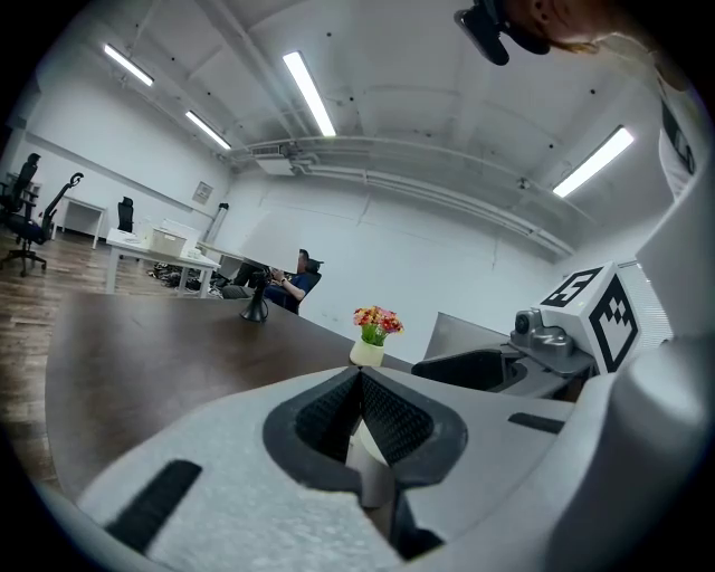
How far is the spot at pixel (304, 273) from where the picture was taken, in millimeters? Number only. 1785
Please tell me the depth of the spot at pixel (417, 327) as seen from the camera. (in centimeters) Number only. 257
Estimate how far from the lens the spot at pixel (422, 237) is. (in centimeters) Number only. 269
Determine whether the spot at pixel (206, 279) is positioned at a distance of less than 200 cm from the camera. Yes
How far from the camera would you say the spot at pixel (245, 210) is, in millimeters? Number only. 3595
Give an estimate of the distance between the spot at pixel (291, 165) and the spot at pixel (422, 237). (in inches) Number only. 115
